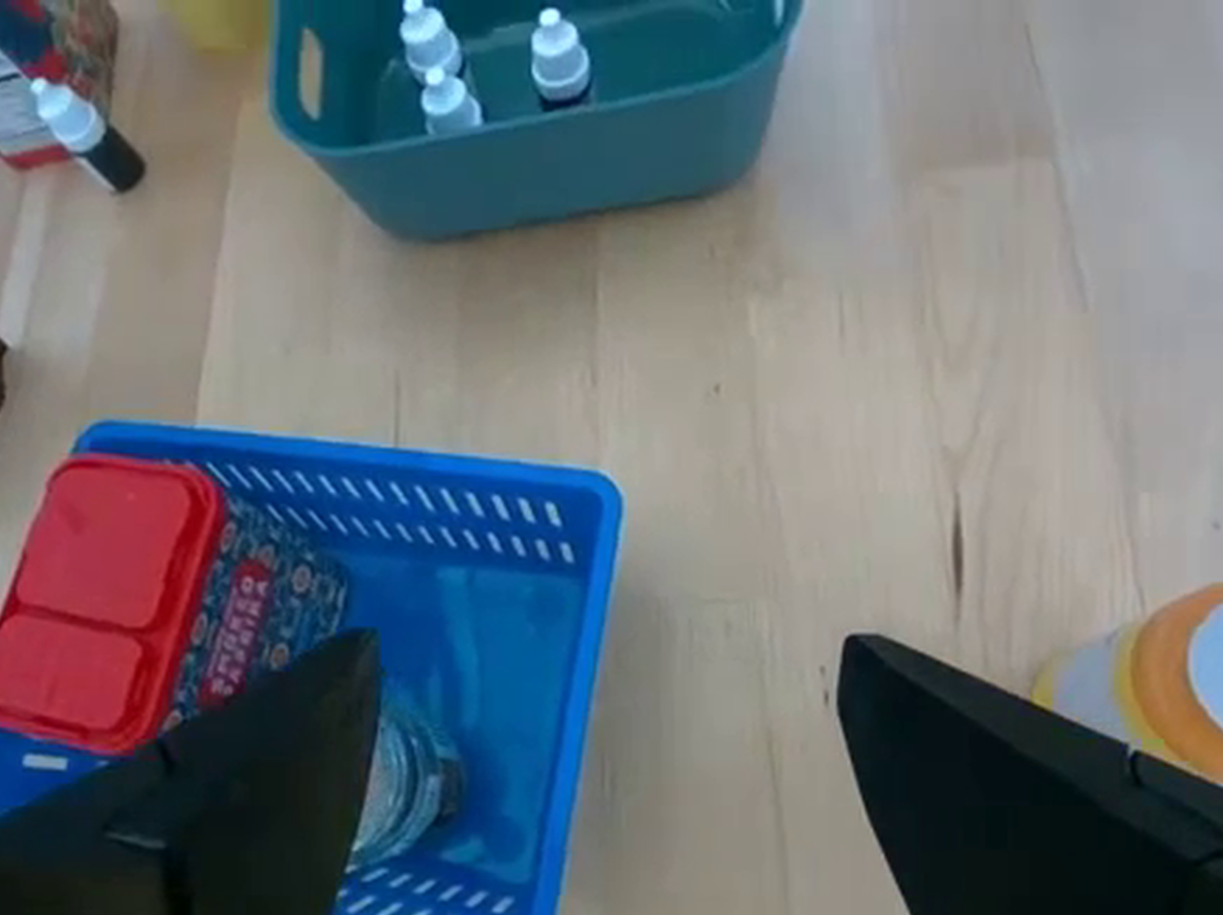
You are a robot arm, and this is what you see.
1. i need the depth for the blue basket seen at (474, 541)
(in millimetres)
I'd estimate 256 millimetres.
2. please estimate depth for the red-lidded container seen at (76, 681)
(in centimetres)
The camera is 20 centimetres from the red-lidded container seen at (76, 681).
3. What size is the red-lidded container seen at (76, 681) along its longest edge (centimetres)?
Maybe 6 centimetres.
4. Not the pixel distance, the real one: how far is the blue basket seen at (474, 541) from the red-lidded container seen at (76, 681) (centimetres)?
Around 11 centimetres, point to point.
